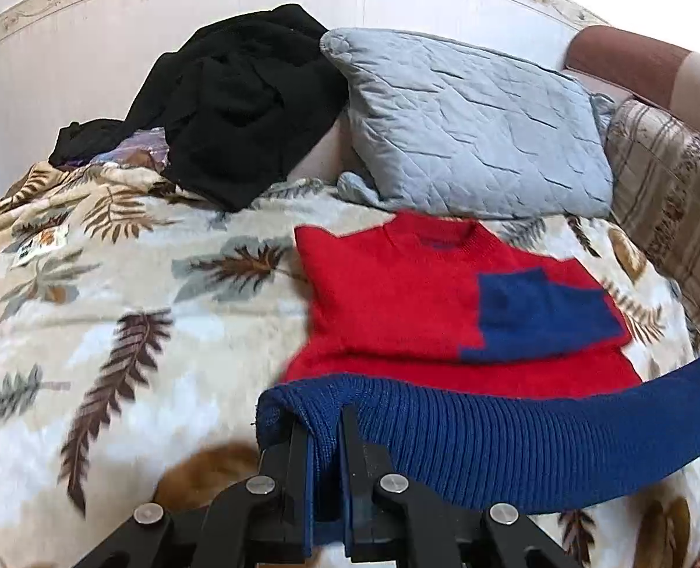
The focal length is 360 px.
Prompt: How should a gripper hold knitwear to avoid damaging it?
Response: Grip gently, without snagging or stretching the knit.

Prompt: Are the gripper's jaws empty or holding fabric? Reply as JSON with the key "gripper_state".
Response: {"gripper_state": "holding fabric"}

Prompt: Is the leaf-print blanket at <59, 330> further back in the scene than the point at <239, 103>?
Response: Nope.

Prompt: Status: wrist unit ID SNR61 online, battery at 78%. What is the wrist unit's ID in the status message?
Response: SNR61

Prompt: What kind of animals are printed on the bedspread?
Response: None; it's printed with leaves.

